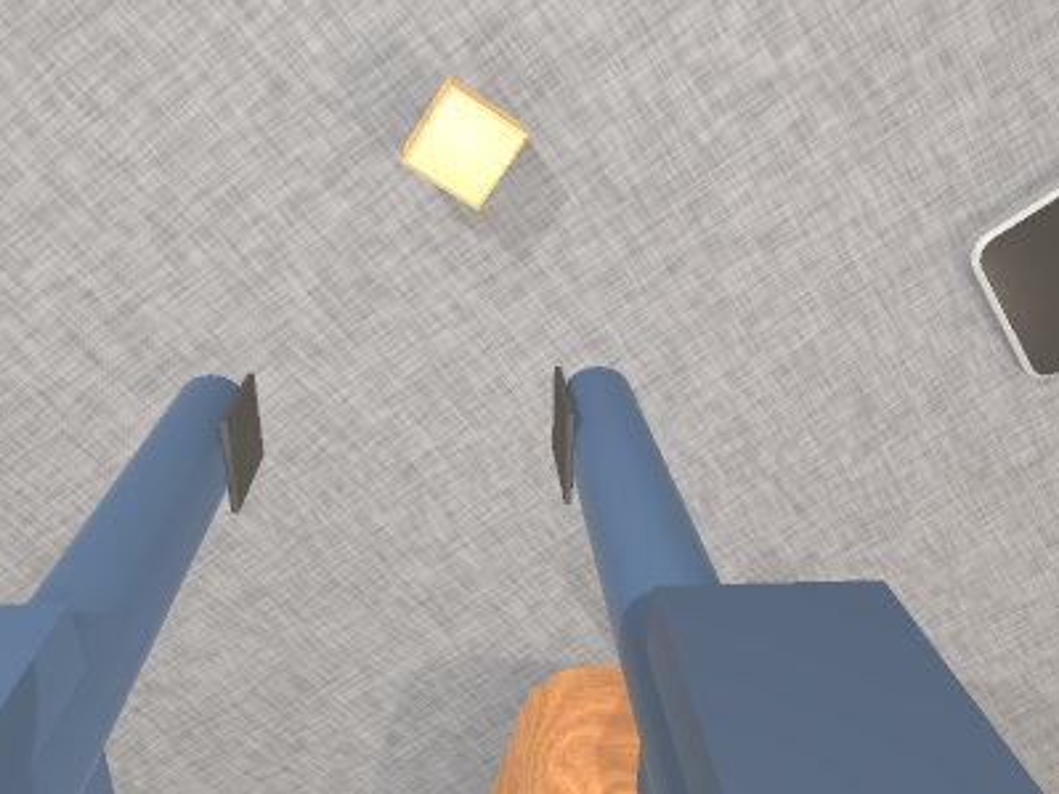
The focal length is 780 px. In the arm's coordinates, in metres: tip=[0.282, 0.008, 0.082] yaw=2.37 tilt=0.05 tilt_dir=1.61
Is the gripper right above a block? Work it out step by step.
Block: at (463, 142)
Spot straight below the gripper: (416, 201)
Error right in the picture ≈ 0.016 m
Error up in the picture ≈ 0.025 m
Picture right, in the arm's axes = (cos(yaw), sin(yaw)) = (cos(2.37), sin(2.37)) = (-0.717, 0.697)
Picture up, in the arm's axes = (-sin(yaw), cos(yaw)) = (-0.697, -0.717)
Move = error right × picture right + error up × picture up = 0.016 × (-0.717, 0.697) + 0.025 × (-0.697, -0.717) = (-0.029, -0.007) m
New position = tip + move = (0.282, 0.008) + (-0.029, -0.007) = (0.253, 0.001) m
Length of the move = √((-0.029)² + (-0.007)²) = 0.030 m
Lined up (within 0.02 m)? 0.030 ≥ 0.02, so no
